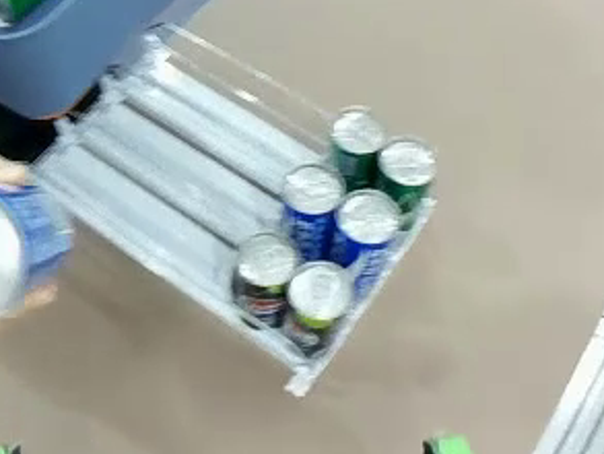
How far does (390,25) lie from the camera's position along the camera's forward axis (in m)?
0.91

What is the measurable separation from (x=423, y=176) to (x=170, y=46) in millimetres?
383

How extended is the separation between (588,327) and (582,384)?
0.15m

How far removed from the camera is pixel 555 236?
79.1cm

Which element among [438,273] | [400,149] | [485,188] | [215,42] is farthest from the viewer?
[215,42]

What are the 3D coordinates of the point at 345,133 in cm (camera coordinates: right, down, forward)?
(3.9, -8.3, 65.7)

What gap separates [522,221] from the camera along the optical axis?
2.609 feet

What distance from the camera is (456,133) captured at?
840mm

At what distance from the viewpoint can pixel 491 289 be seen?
2.480ft

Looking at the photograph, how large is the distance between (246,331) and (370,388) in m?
0.13

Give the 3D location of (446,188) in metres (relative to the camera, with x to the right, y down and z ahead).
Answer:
(0.159, -0.042, 0.806)

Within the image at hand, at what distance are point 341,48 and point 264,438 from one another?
0.47 m

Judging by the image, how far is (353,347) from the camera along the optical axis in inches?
28.18

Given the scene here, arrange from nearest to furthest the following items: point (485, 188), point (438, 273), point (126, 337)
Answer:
point (126, 337) < point (438, 273) < point (485, 188)

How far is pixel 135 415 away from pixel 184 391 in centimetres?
5.2

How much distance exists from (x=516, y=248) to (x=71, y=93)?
0.50 m

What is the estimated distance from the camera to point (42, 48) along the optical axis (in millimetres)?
441

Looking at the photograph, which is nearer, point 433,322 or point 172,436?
point 172,436

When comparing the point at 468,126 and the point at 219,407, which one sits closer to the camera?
the point at 219,407

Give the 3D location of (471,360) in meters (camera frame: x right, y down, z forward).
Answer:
(0.169, 0.131, 0.719)

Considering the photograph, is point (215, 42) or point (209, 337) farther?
point (215, 42)

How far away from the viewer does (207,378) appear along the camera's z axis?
2.261 ft

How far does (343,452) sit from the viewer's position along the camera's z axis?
0.67 meters
